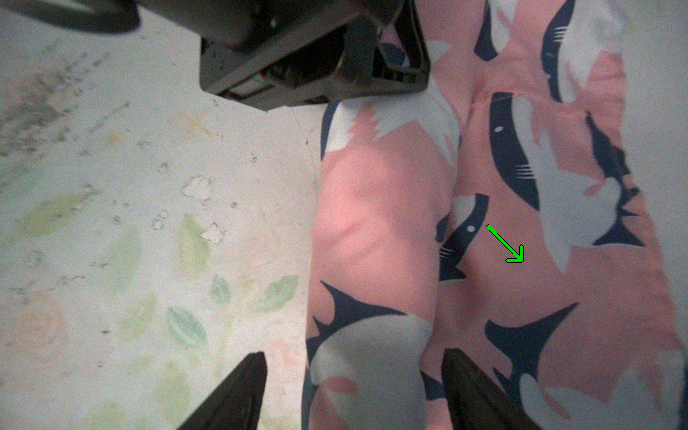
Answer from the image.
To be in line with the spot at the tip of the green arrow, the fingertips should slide 10.9 centimeters right.
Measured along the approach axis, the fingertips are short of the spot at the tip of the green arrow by 6.2 centimeters.
